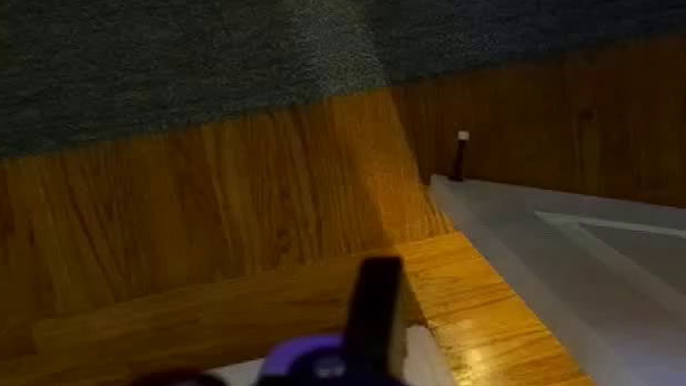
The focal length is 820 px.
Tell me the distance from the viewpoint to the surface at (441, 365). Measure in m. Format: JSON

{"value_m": 1.303}

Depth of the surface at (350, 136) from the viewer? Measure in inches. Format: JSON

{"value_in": 52.9}

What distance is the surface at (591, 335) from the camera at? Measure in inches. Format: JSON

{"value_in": 25.4}

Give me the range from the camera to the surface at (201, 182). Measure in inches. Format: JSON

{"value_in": 52.7}

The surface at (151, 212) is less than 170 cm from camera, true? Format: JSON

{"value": true}

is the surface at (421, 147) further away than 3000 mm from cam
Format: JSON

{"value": false}

